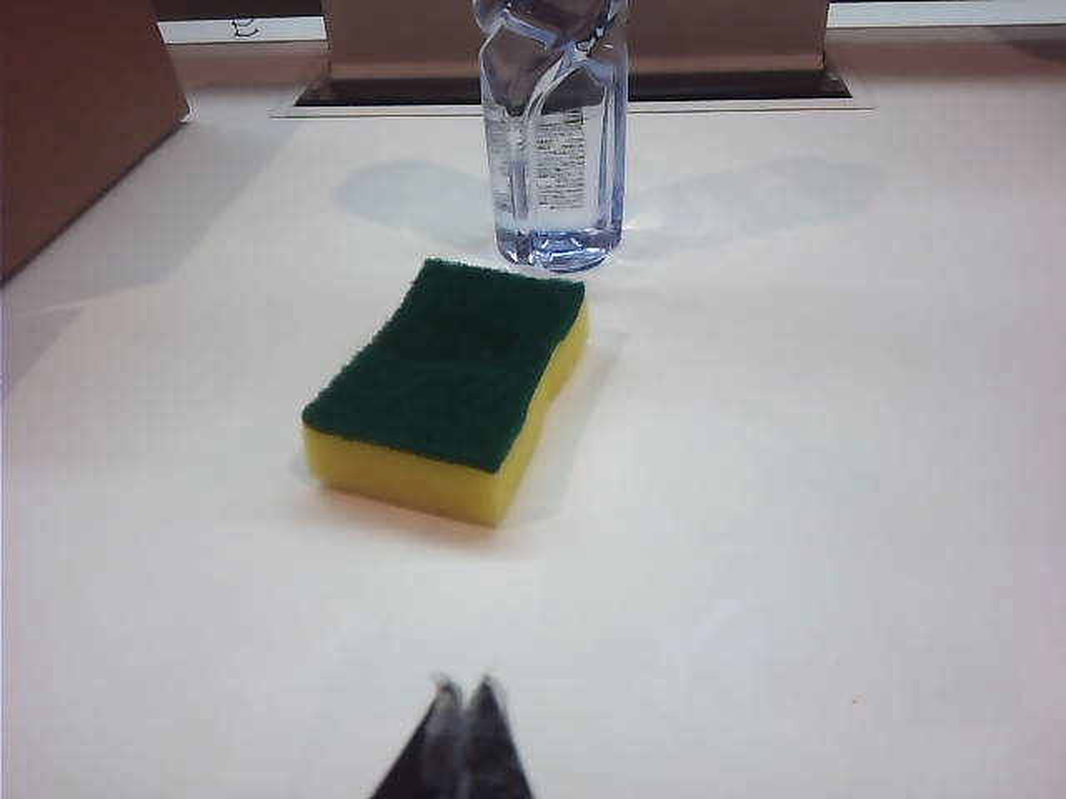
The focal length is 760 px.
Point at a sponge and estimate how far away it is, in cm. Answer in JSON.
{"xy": [427, 423], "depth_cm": 24.5}
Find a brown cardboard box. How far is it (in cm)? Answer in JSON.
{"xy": [90, 92], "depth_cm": 41.7}
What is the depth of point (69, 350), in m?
0.328
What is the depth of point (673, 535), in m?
0.241
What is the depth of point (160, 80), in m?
0.477
